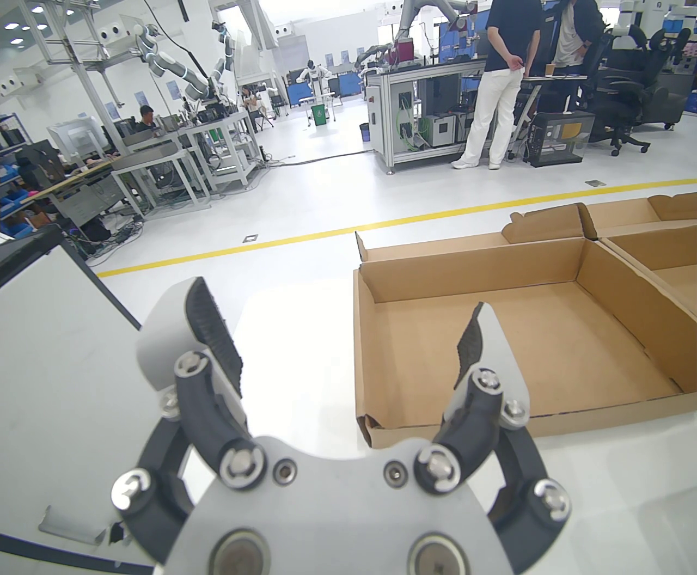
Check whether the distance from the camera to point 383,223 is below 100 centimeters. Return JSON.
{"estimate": false}

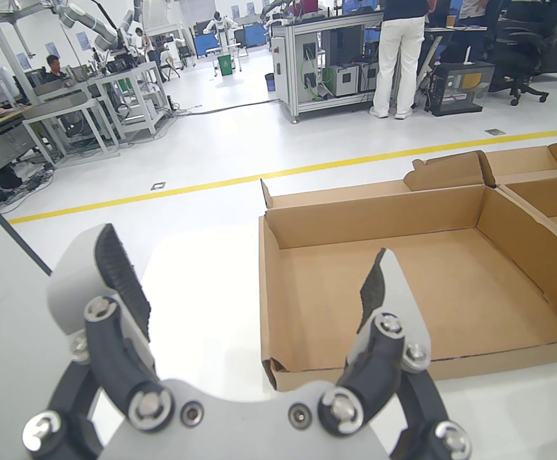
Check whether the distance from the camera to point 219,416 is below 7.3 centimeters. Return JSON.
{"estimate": true}

